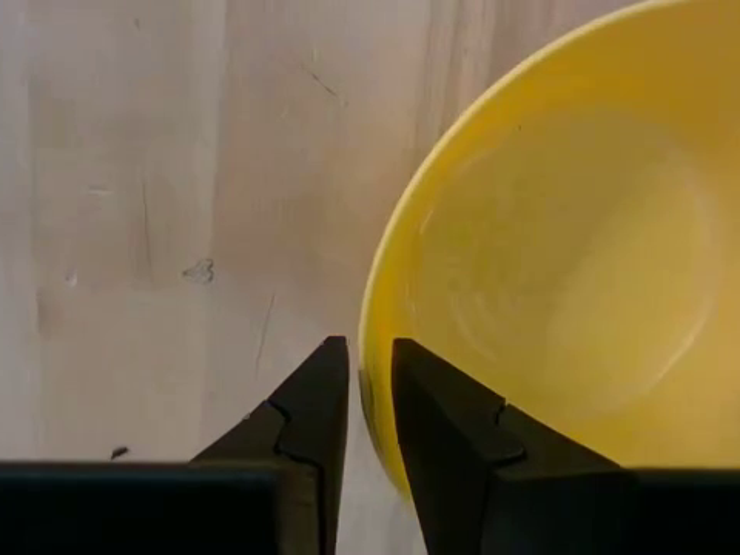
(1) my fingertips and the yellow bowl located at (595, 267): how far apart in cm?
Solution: I estimate 6.9 cm.
